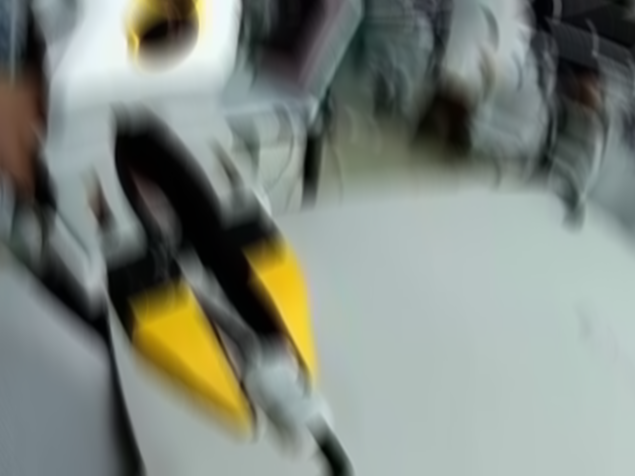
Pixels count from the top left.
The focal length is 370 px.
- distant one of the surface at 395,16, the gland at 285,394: The surface at 395,16
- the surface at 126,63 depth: 11 centimetres
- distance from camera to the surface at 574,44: 409 centimetres
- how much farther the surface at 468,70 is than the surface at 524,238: 235 centimetres
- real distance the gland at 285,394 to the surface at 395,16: 581 centimetres
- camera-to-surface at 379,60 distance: 398 centimetres
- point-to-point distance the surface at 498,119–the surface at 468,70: 88 centimetres
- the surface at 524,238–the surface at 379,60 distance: 397 centimetres
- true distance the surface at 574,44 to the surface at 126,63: 635 centimetres
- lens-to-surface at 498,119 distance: 243 centimetres
